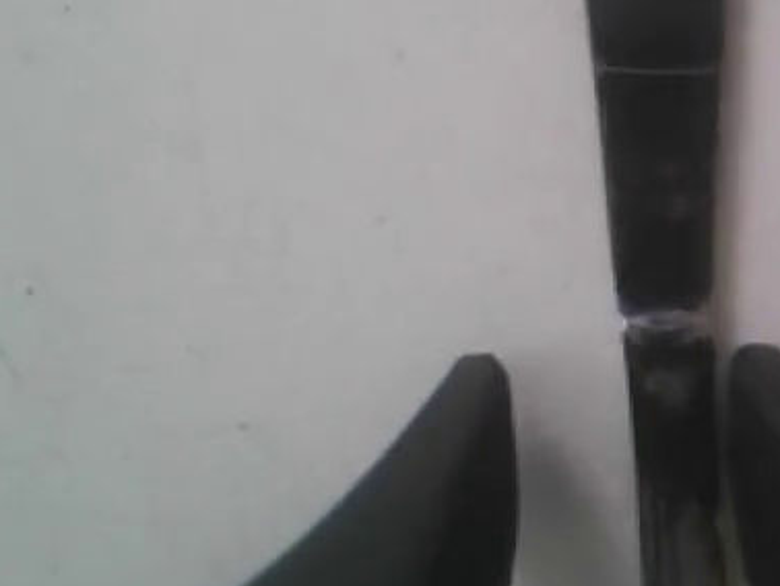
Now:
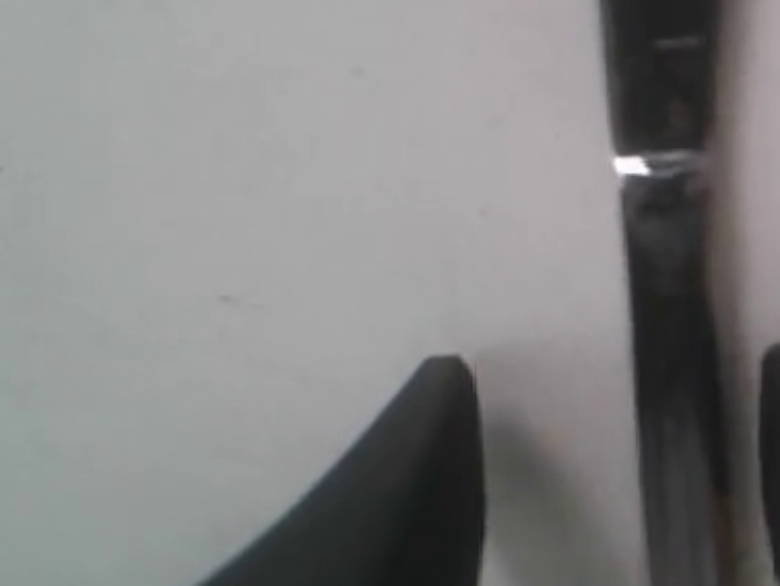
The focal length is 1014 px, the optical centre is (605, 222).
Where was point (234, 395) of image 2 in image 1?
[266, 539]
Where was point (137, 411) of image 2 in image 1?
[173, 550]
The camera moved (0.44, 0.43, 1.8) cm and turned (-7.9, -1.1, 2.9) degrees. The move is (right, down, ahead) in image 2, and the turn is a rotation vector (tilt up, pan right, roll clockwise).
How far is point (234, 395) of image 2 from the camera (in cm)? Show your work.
In image 1: (266, 539)
Lens distortion: small
Without the rotation = (266, 539) rotated by (7.9, 1.1, -2.9) degrees = (311, 405)
Shift in x = 311 − 234 = 77 px
Pixels from centre = 311 − 605 = -294 px
Depth = (focal length × move right − pixels from centre × move ahead) ÷ shift = (1014 × 0.44 − (-294) × 1.8) ÷ 77 = (446.16 − (-529.2)) ÷ 77 = 975.36 ÷ 77 = 12.7 cm
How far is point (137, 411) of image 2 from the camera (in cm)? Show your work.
In image 1: (173, 550)
Lens distortion: small
Without the rotation = (173, 550) rotated by (7.9, 1.1, -2.9) degrees = (223, 419)
Shift in x = 223 − 137 = 86 px
Pixels from centre = 223 − 605 = -382 px
Depth = (focal length × move right − pixels from centre × move ahead) ÷ shift = (1014 × 0.44 − (-382) × 1.8) ÷ 86 = (446.16 − (-687.6)) ÷ 86 = 1133.76 ÷ 86 = 13.2 cm
